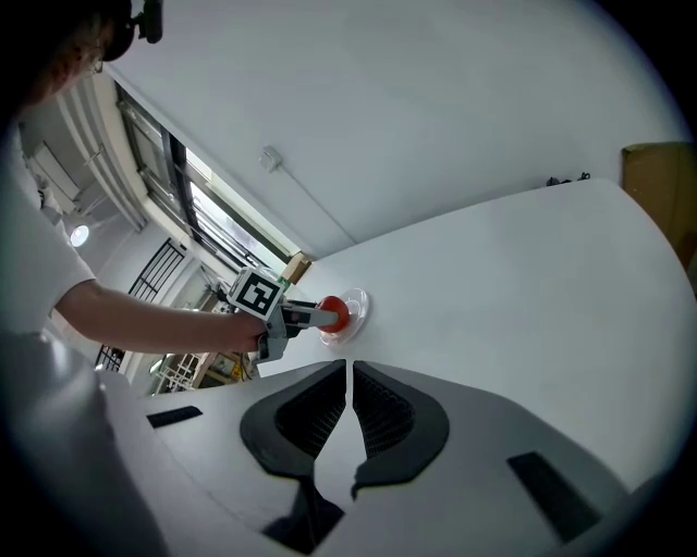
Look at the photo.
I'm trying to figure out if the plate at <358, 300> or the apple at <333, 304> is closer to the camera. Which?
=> the apple
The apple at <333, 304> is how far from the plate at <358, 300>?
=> 2.9 inches
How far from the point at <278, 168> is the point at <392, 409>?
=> 31.1 inches
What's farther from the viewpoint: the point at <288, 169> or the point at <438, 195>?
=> the point at <288, 169>
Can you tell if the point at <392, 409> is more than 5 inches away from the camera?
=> no
